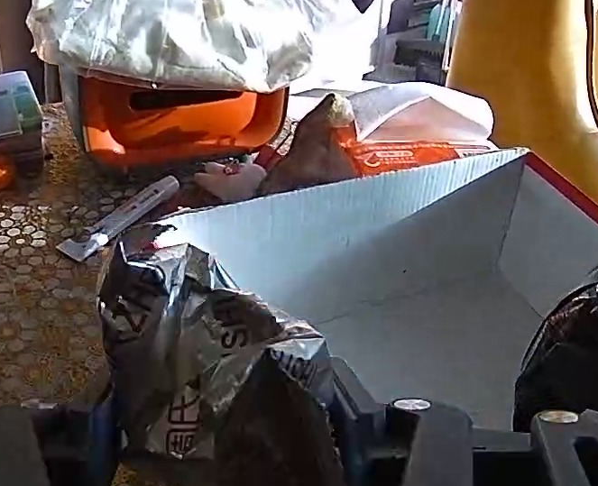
For this image, determine the depth of the point at column 178, row 123. Use centimetres. No need to be exact. Tell me briefly.
Somewhere near 56 cm.
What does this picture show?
A crumpled dark plastic package with printed lettering is at your gripper, beside an open white cardboard box on a patterned tabletop with various items behind it.
I'd like the distance from the camera to the point at column 246, row 70. Use centimetres. No need to be exact. Tell me briefly.
50 cm, roughly.
What depth would a depth sensor at the camera report for the point at column 19, row 145 (centimetres)? No need to be exact. Tell me briefly.
56 cm.
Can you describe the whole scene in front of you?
Your gripper is at the bottom of the view, with a shiny, crumpled dark package at its left side and an open box with a pale interior beyond it. The box sits on a table with a brown, pebble-like pattern, near a white tube and a red-orange package with white material on top. Further back are an orange container with a pale plastic bag over it and something large and yellow, all in strong light and shadow.
